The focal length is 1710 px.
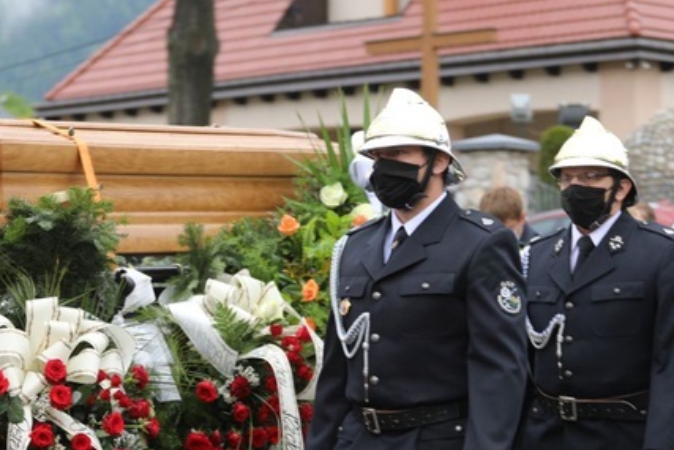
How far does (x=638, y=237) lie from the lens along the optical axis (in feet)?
19.9

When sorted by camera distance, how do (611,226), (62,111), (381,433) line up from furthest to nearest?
1. (62,111)
2. (611,226)
3. (381,433)

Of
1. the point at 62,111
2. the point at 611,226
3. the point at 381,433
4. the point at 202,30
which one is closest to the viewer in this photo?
the point at 381,433

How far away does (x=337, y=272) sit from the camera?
5.50 metres

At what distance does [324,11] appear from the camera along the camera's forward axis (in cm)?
2929

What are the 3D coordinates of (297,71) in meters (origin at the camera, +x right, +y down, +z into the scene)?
(-0.64, -2.47, 27.71)

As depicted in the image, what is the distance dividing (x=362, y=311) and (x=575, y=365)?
1067 mm

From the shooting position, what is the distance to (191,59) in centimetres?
1677

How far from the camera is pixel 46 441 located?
5159mm

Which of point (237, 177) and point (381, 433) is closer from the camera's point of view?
point (381, 433)

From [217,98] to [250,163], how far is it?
22.0 metres

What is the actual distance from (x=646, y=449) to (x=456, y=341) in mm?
920

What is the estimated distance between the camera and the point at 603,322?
5967mm

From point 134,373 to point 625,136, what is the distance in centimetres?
1877

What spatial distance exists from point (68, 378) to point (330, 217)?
1740 mm

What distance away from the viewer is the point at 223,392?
233 inches

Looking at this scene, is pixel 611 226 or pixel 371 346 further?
pixel 611 226

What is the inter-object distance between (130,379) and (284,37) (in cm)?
2356

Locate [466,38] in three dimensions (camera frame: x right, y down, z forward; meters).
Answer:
(1.40, -2.01, 18.70)

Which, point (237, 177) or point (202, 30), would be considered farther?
point (202, 30)

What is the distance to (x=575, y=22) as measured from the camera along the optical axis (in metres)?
24.6

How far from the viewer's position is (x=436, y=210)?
528 cm

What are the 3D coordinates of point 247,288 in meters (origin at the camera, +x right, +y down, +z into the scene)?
(-0.32, 0.23, 6.12)
